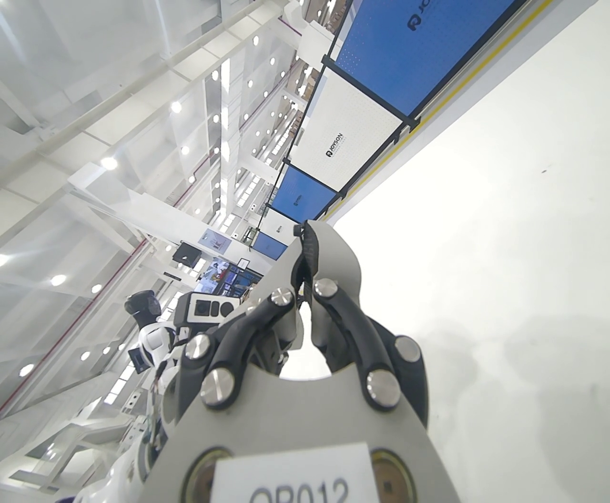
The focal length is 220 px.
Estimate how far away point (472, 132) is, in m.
0.32
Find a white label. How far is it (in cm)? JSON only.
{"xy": [337, 474], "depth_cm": 4.4}
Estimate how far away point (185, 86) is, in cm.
411.6
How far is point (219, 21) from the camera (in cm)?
463.8
